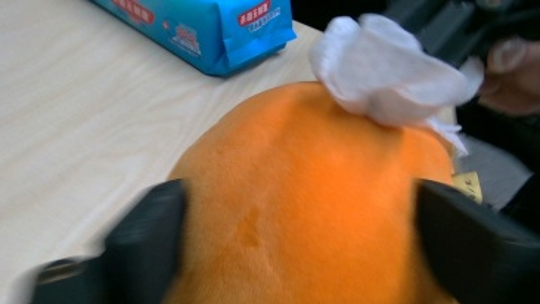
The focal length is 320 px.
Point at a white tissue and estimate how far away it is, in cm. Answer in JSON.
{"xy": [391, 84], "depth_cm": 8.4}
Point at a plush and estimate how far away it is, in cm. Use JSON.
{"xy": [304, 279], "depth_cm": 7.2}
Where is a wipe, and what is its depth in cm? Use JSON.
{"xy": [222, 33], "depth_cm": 25.9}
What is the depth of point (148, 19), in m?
0.284
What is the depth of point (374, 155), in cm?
9.4
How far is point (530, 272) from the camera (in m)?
0.061
